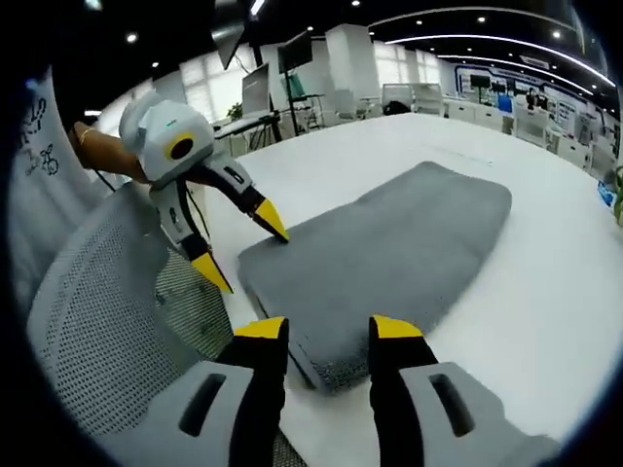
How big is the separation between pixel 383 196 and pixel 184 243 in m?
0.264

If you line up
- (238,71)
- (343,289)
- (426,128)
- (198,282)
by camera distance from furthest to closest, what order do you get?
(238,71) > (426,128) > (198,282) > (343,289)

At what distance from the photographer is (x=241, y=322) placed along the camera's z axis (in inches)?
7.01

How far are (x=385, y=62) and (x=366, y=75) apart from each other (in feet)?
4.315

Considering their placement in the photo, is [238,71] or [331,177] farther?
[238,71]

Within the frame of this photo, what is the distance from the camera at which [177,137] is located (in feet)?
0.407

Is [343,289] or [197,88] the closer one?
[343,289]

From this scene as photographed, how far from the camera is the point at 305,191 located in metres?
0.375

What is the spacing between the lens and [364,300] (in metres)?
0.162

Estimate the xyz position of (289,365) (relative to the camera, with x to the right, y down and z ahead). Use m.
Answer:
(-0.027, 0.113, 0.139)

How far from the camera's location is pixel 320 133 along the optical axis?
2.613 ft

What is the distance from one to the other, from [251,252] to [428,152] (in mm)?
477

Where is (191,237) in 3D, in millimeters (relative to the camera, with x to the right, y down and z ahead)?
(-128, 11, 172)

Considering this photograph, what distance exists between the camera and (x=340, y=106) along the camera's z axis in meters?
3.253

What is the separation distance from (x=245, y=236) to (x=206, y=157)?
0.139 m

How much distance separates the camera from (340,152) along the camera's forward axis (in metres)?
0.532

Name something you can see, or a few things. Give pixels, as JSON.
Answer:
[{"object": "table", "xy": [545, 321]}]

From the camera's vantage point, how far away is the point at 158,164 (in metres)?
0.128
